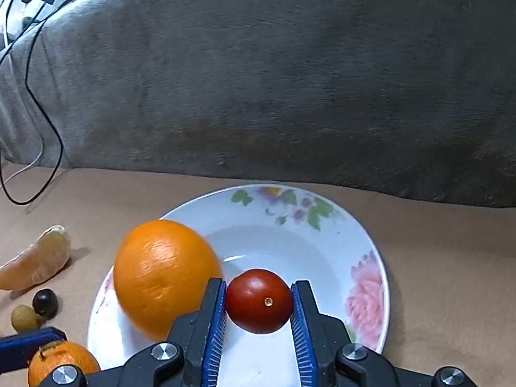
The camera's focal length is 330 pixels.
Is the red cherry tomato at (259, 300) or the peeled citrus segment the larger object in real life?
the peeled citrus segment
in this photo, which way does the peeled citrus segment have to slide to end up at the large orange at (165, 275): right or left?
right
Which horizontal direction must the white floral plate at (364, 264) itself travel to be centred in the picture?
left
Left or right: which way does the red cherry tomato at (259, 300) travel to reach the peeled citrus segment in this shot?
left
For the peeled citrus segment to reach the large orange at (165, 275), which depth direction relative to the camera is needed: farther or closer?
closer
